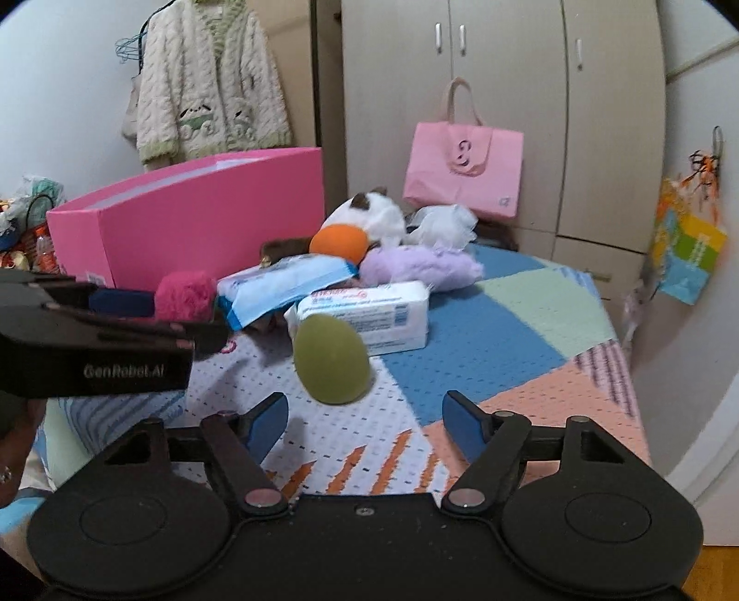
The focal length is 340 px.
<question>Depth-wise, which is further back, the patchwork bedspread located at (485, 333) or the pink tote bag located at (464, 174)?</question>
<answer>pink tote bag</answer>
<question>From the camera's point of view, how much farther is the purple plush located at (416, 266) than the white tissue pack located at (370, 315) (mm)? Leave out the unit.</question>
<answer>31</answer>
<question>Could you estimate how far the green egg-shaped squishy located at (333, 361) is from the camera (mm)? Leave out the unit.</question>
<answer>172</answer>
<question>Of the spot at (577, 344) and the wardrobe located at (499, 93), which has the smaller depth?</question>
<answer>spot at (577, 344)</answer>
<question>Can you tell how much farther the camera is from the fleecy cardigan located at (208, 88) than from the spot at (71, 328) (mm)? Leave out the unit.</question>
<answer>735</answer>
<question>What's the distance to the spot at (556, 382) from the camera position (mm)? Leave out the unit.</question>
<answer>190</answer>
